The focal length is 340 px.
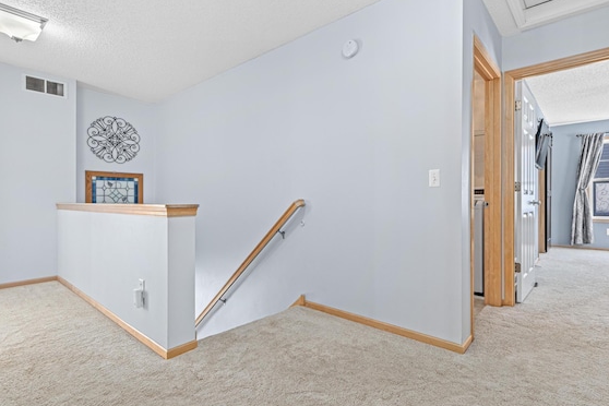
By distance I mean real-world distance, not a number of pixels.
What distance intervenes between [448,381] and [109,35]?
11.8 ft

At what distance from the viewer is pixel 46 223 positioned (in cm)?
393

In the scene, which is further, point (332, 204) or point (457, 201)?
point (332, 204)

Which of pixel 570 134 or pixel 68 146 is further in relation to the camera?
pixel 570 134

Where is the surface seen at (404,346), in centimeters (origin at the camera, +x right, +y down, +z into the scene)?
(62, 88, 208)

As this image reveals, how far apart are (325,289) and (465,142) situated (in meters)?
1.50

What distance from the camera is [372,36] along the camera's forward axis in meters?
2.45

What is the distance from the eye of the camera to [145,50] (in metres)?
3.29

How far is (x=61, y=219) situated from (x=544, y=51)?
193 inches

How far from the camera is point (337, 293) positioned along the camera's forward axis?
265 cm

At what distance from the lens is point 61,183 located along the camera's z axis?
4049 mm

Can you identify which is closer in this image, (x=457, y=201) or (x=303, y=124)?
(x=457, y=201)

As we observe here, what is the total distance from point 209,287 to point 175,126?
2.24 metres

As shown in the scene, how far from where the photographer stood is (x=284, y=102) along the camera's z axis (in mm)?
3117

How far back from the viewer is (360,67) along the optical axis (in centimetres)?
250

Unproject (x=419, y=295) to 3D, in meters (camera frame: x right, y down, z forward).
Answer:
(0.75, 0.60, 2.19)

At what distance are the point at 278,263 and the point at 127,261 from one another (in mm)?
1264

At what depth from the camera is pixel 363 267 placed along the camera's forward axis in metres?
2.48

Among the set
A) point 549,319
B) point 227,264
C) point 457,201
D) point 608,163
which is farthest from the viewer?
point 608,163

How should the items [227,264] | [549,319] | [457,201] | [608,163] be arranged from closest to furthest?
[457,201], [549,319], [227,264], [608,163]

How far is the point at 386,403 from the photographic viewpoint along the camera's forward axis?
152 centimetres

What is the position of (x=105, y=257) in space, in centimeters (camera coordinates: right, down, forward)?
(-155, 42, 271)

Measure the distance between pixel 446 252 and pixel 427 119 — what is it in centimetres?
85
